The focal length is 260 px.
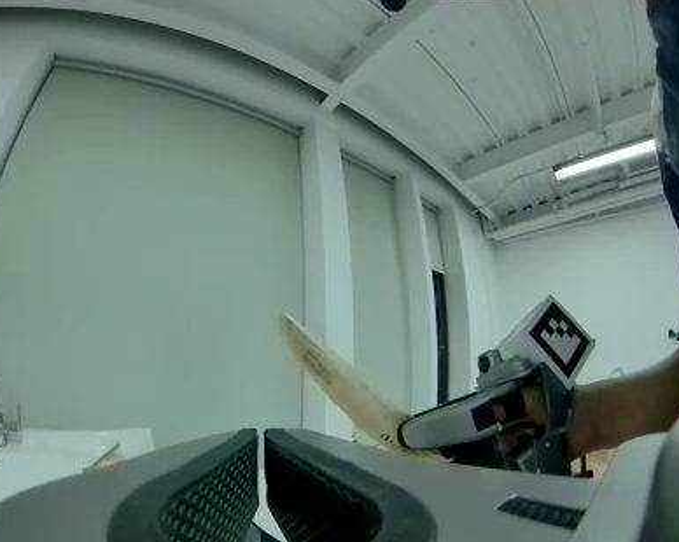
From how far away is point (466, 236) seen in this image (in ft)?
10.443

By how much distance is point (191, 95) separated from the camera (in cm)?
122.5

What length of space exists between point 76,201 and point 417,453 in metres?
1.296

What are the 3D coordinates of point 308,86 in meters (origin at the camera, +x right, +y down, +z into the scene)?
(-0.142, -1.293, 1.696)

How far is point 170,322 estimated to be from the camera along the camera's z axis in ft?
2.992

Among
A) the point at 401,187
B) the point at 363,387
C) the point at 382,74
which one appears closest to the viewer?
the point at 363,387

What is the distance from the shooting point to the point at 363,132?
2.038 meters

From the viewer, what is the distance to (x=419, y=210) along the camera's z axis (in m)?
2.347

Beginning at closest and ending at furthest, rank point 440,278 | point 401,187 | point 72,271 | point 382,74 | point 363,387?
point 363,387 → point 72,271 → point 382,74 → point 401,187 → point 440,278

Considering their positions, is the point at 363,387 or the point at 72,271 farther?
the point at 72,271

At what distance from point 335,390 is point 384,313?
1780 mm

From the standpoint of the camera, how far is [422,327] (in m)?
2.100

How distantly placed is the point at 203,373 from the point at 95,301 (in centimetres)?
54.6

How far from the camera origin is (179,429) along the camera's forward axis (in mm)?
826

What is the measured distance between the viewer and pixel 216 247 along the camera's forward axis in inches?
45.07

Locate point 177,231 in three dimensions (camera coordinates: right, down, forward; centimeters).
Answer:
(-70.1, -19.4, 102.2)

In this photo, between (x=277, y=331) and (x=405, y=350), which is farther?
(x=405, y=350)

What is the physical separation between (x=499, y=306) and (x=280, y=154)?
3.606 meters

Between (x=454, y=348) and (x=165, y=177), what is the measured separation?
112.74 inches

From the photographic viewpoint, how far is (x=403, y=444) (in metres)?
0.208

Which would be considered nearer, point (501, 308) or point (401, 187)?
point (401, 187)

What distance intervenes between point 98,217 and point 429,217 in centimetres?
293.5

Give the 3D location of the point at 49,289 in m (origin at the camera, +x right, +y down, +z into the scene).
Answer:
(-1.025, 0.037, 0.585)
